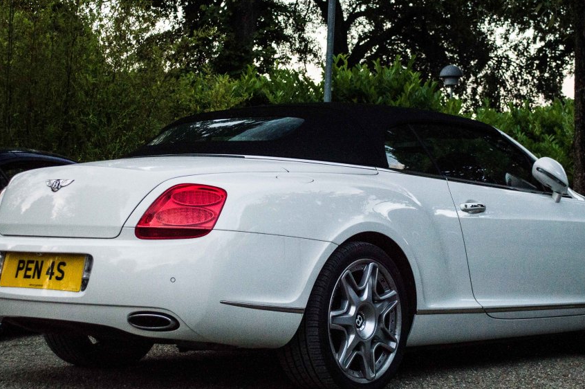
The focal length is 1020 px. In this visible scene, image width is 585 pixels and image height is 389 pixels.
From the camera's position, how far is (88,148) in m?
10.4

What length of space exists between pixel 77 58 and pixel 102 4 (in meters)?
0.72

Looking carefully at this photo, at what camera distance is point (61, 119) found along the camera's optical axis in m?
10.3

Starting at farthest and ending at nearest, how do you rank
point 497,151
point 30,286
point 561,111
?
point 561,111 > point 497,151 > point 30,286

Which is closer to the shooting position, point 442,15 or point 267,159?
point 267,159

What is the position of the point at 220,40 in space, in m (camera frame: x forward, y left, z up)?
(17.65, 1.25, 2.68)

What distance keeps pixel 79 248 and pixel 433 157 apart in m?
2.08

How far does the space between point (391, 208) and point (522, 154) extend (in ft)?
5.70

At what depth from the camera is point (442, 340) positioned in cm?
529

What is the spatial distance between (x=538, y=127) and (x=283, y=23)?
14534mm

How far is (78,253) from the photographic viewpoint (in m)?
4.47

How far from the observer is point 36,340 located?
706 cm

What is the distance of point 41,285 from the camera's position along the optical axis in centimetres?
459

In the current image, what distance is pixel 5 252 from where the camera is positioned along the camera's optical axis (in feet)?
15.7

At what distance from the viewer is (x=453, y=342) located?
539 centimetres

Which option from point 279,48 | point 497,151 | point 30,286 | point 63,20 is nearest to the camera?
point 30,286

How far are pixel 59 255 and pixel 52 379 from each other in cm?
102

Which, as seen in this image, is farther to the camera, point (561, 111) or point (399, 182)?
point (561, 111)

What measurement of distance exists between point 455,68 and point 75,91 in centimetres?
1491

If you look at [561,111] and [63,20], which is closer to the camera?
[63,20]

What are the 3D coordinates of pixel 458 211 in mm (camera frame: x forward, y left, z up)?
(5388, -876, -89)

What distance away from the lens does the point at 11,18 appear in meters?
9.69

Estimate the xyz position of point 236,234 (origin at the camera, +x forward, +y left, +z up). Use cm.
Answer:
(432, 24, -17)
